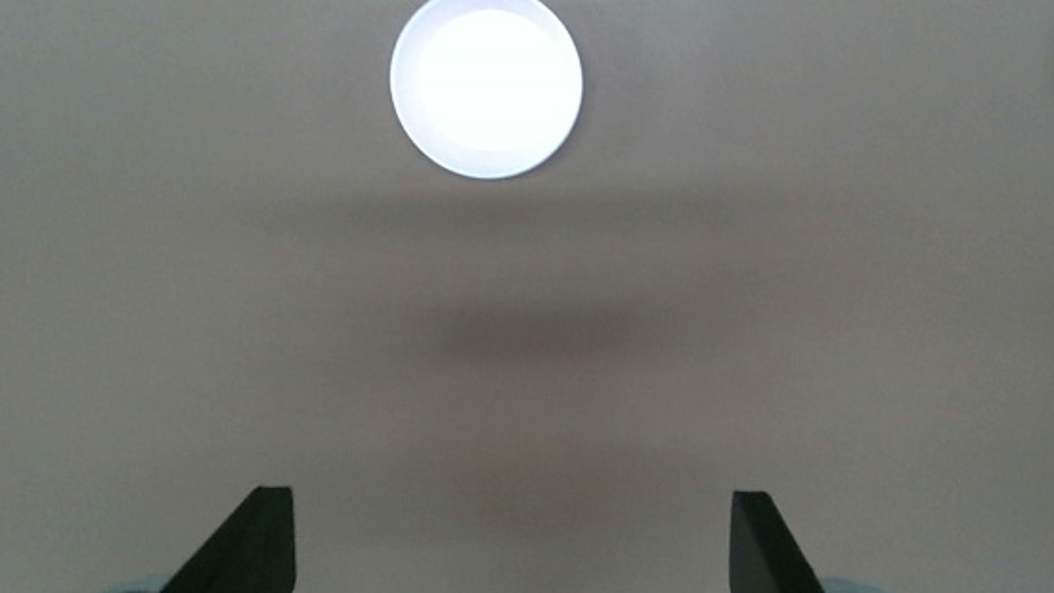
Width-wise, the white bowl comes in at 130 millimeters.
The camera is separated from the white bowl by 504 millimeters.
